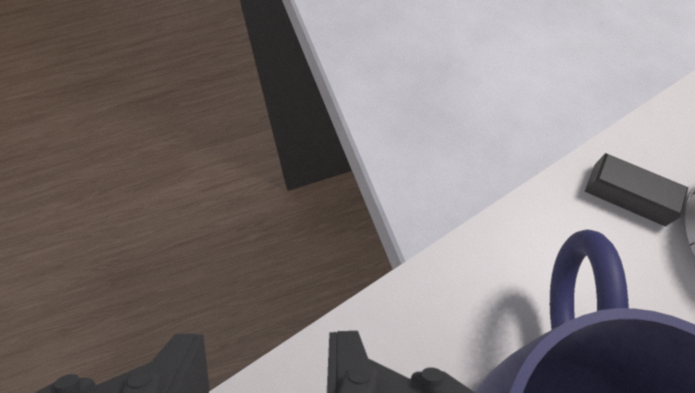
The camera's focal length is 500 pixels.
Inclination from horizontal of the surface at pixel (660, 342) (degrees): 89 degrees
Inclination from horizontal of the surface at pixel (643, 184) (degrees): 0 degrees
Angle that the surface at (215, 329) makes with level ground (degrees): 0 degrees
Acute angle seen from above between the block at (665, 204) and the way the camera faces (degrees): 62 degrees
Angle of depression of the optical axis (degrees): 65 degrees
